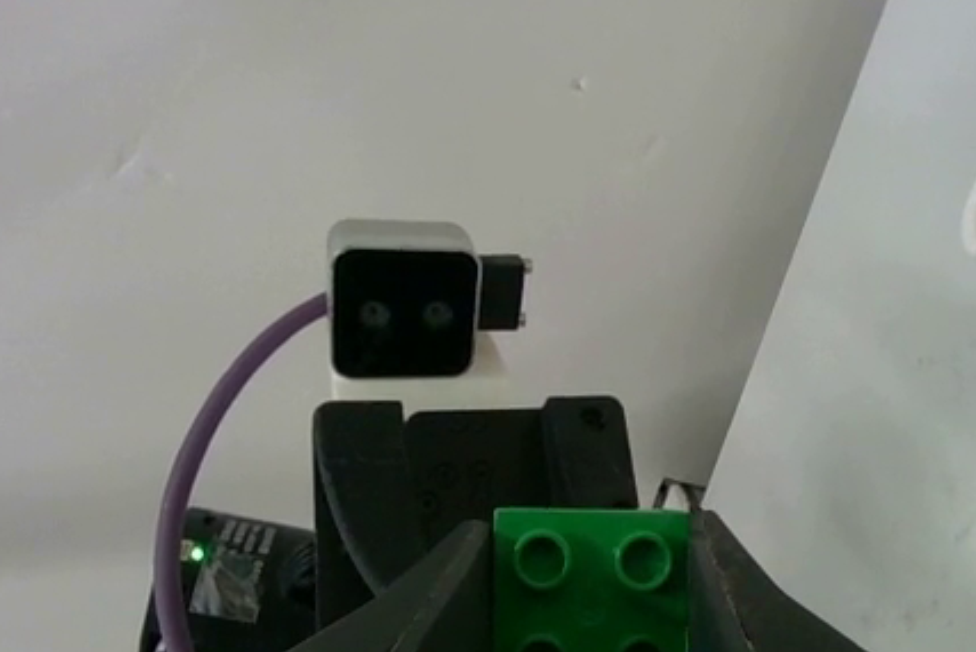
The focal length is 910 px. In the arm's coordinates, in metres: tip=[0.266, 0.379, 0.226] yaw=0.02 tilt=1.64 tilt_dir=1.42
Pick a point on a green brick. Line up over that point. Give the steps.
Green brick: at (586, 582)
Going straight down, the gripper lands at: (592, 532)
Gap right in the picture ≈ -0.004 m
Gap up in the picture ≈ -0.007 m
Picture right, in the arm's axes = (cos(yaw), sin(yaw)) = (cos(0.02), sin(0.02)) = (1.000, 0.020)
Picture up, in the arm's axes = (-sin(yaw), cos(yaw)) = (-0.020, 1.000)
Move = gap right × picture right + gap up × picture up = -0.004 × (1.000, 0.020) + (-0.007) × (-0.020, 1.000) = (-0.004, -0.007) m
Target = tip + move = (0.266, 0.379) + (-0.004, -0.007) = (0.262, 0.372) m
Distance to move = √((-0.004)² + (-0.007)²) = 0.008 m
Lined up before the move (within 0.02 m)? 0.008 < 0.02, so yes
